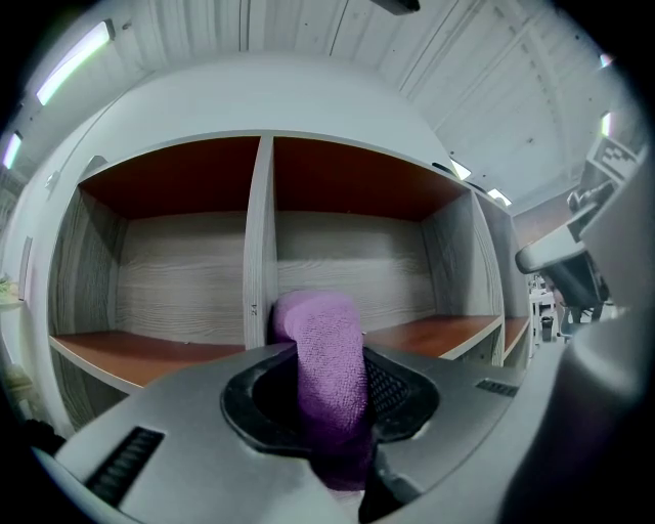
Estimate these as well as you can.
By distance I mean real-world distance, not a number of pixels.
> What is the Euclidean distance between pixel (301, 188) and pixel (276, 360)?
about 19.7 centimeters
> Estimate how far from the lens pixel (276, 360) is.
about 6.6 centimeters
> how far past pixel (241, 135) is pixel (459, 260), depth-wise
about 11.9 centimeters
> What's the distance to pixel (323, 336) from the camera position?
about 7.4 centimeters
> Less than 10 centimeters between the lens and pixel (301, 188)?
no
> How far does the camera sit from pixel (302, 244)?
about 23.9 centimeters
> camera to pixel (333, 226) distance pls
about 25.9 centimeters
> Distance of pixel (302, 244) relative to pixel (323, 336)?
about 18.1 centimeters
